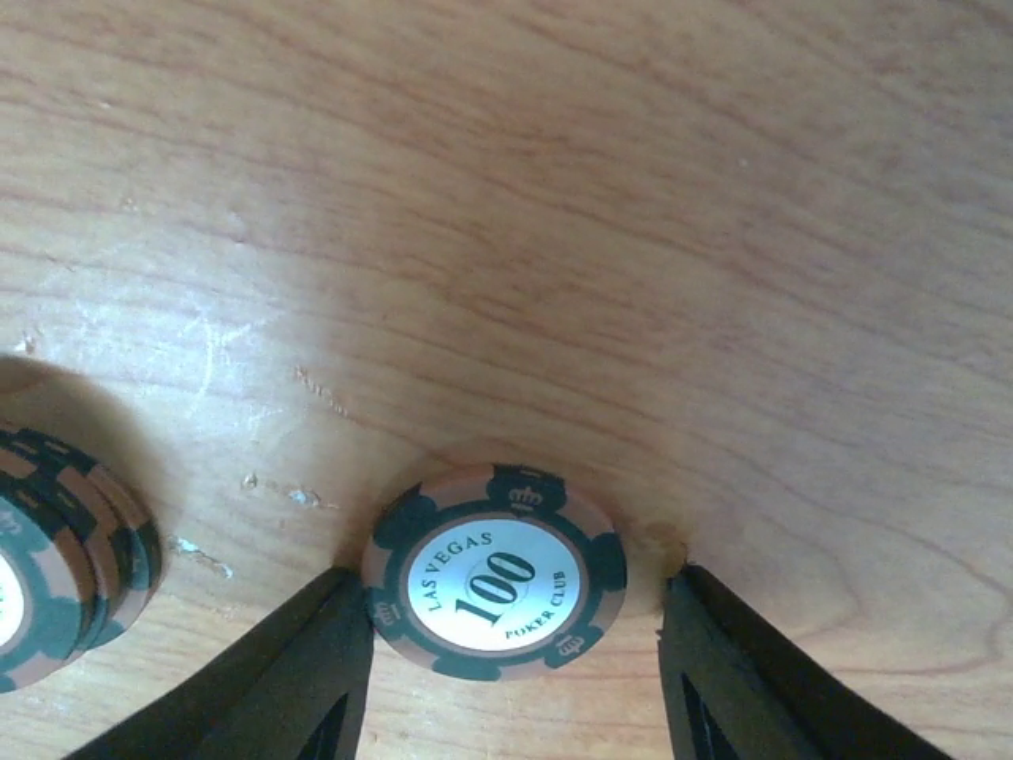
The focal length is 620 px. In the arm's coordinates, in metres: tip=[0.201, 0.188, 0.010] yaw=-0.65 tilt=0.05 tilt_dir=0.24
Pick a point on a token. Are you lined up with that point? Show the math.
Token: at (494, 569)
Spot straight below the gripper: (514, 598)
Gap right in the picture ≈ -0.003 m
Gap up in the picture ≈ 0.009 m
Picture right, in the arm's axes = (cos(yaw), sin(yaw)) = (cos(-0.65), sin(-0.65)) = (0.796, -0.605)
Picture up, in the arm's axes = (-sin(yaw), cos(yaw)) = (0.605, 0.796)
Move = gap right × picture right + gap up × picture up = -0.003 × (0.796, -0.605) + 0.009 × (0.605, 0.796) = (0.003, 0.009) m
Target = tip + move = (0.201, 0.188) + (0.003, 0.009) = (0.204, 0.197) m
Length of the move = √(0.003² + 0.009²) = 0.009 m
Lined up (within 0.02 m)? 0.009 < 0.02, so yes
